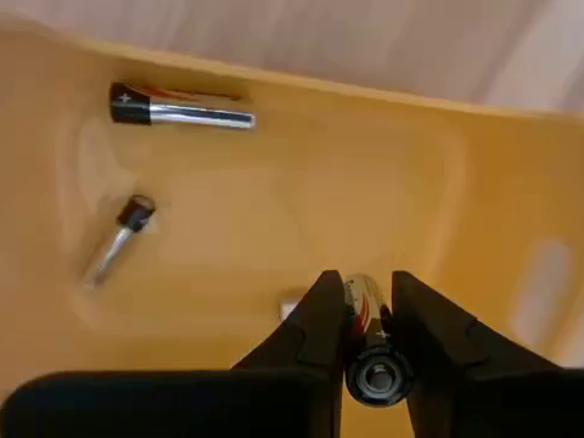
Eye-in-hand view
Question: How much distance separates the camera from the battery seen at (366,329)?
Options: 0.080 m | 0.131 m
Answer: 0.080 m

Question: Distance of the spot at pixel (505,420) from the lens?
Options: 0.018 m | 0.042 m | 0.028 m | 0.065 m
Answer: 0.042 m

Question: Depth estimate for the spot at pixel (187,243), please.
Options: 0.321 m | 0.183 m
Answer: 0.183 m

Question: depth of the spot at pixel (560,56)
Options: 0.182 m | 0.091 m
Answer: 0.182 m

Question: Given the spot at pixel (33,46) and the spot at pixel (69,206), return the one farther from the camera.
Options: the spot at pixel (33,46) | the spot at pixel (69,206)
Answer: the spot at pixel (69,206)

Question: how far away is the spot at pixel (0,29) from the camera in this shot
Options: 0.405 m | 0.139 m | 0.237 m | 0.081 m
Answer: 0.139 m

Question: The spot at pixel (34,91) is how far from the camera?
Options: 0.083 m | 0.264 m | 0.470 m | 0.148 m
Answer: 0.148 m

